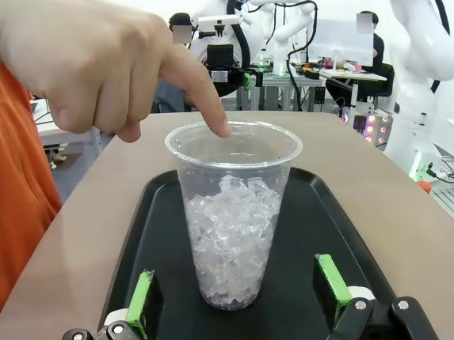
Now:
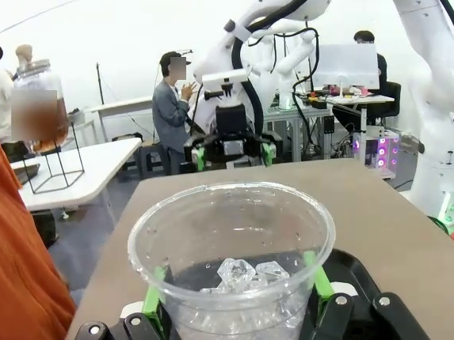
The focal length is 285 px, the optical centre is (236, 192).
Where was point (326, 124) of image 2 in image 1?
[316, 95]
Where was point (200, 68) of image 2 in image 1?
[198, 14]
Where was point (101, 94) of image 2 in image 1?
hidden
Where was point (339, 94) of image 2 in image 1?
[332, 67]
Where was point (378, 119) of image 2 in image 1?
[370, 99]
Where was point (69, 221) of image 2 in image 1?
[56, 170]
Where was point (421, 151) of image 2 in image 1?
[397, 111]
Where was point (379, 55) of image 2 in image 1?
[376, 36]
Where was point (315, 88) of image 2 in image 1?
[310, 60]
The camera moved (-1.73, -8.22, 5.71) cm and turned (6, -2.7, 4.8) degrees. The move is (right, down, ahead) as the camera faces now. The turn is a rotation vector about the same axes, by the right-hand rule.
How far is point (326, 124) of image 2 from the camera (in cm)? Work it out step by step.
Match in image 1: (316, 95)
Lens distortion: too large to triangulate
Depth ~ 223.0 cm
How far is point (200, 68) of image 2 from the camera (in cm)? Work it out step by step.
Match in image 1: (198, 14)
Lens distortion: too large to triangulate
Depth ~ 53.7 cm
